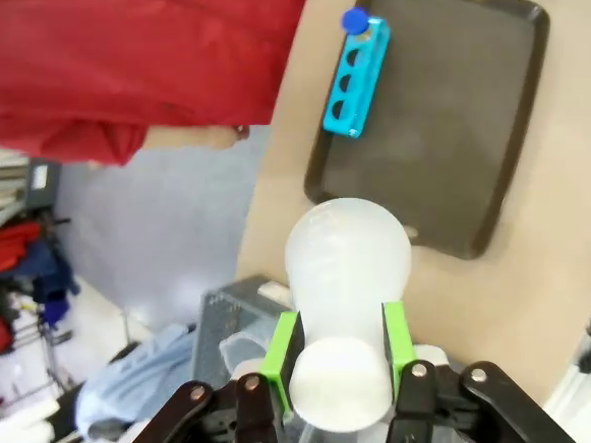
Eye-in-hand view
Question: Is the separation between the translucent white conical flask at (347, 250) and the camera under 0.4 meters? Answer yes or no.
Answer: yes

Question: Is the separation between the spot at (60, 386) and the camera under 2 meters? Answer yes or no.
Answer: no

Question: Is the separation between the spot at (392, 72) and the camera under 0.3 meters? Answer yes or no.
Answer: no

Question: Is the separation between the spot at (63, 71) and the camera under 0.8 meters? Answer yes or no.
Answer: yes

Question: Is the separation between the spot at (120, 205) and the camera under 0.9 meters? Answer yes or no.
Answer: no

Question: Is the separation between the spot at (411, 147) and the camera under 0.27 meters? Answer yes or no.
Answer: no

